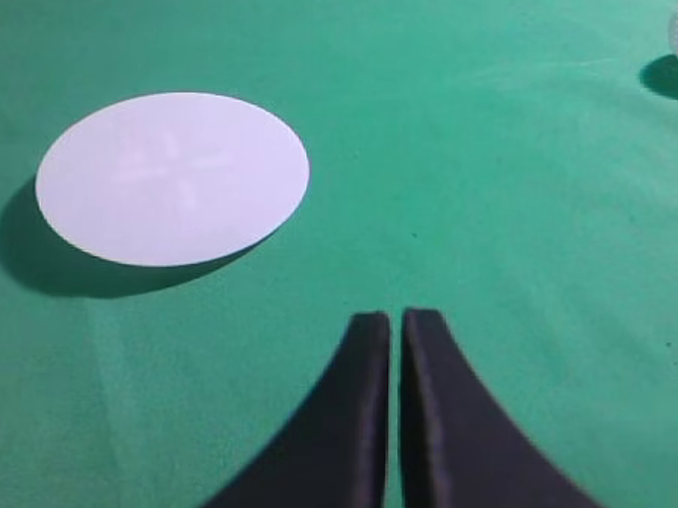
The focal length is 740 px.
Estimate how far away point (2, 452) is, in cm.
23.0
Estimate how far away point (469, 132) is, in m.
0.35
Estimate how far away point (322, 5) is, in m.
0.45
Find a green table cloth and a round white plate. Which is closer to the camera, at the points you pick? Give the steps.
Green table cloth: pixel (636, 246), depth ≈ 28.7 cm
Round white plate: pixel (164, 181), depth ≈ 32.1 cm
Compare the depths: 28.7 < 32.1
Closer: green table cloth
